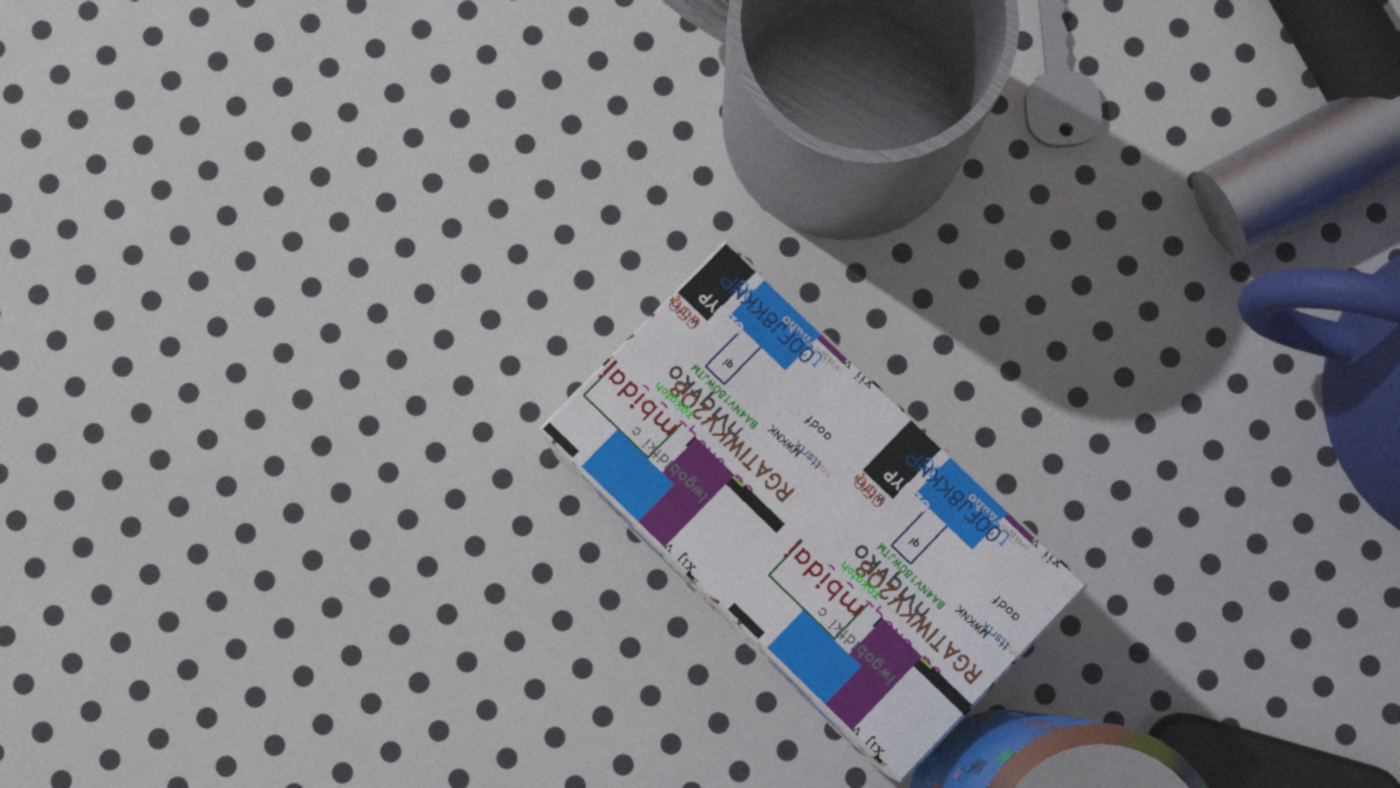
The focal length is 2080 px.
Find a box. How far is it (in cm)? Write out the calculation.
Pixel: (811, 512)
Edges: (630, 337), (991, 687)
Apparent size = √((991 − 630)² + (687 − 337)²) = 503 px
Physical size ≈ 11.8 cm
Distance = focal length × physical size / apparent size = 2080 × 11.8 / 503 = 48.8 cm
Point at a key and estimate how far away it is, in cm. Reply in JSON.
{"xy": [1060, 89], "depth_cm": 57.8}
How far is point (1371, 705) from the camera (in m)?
0.560
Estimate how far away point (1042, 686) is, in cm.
56.1
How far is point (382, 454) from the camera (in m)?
0.568
